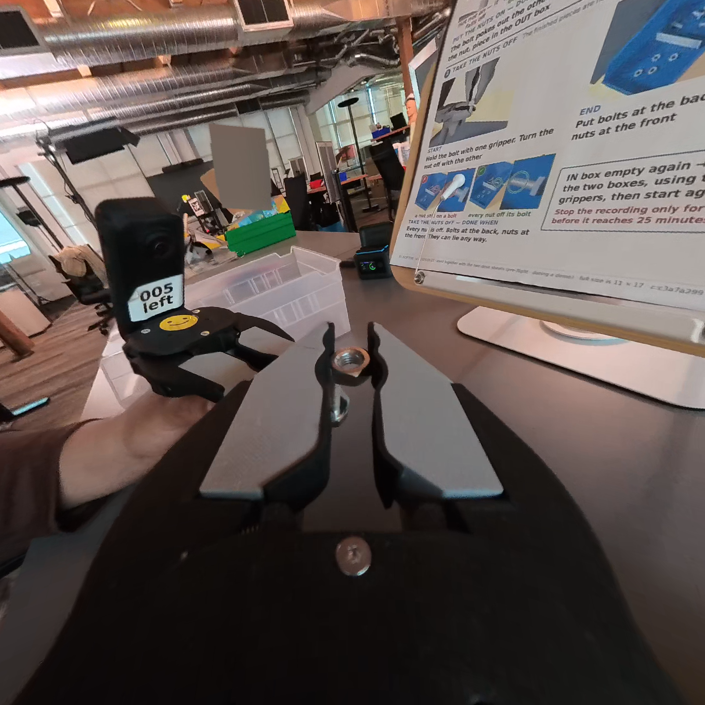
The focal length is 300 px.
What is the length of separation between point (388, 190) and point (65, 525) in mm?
3048

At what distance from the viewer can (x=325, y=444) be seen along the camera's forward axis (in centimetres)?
7.5

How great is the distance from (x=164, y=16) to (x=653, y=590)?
533.4cm

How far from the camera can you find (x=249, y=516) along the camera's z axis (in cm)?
6.0

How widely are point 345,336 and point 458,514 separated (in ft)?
1.192

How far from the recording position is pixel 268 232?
122.3cm

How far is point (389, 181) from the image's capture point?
2.636 metres

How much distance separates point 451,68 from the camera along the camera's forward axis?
0.889 ft

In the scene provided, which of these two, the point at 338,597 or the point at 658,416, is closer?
the point at 338,597

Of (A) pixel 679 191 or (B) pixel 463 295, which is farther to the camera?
(B) pixel 463 295

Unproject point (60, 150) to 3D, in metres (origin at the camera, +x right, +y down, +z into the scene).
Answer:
(-1.241, -0.860, 1.258)

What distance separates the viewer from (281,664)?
0.039 metres

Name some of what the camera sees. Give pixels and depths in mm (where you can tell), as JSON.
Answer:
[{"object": "clear plastic bin", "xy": [290, 290]}, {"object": "bolt", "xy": [339, 406], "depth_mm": 172}, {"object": "silver nut", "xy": [351, 362], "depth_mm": 119}]

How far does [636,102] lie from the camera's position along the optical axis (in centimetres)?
17.2

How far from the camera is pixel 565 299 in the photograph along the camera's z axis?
18.5 cm

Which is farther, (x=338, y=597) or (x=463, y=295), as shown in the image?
(x=463, y=295)

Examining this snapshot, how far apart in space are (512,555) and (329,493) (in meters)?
0.189

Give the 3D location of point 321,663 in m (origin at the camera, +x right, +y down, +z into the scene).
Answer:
(-0.004, 0.041, 0.039)
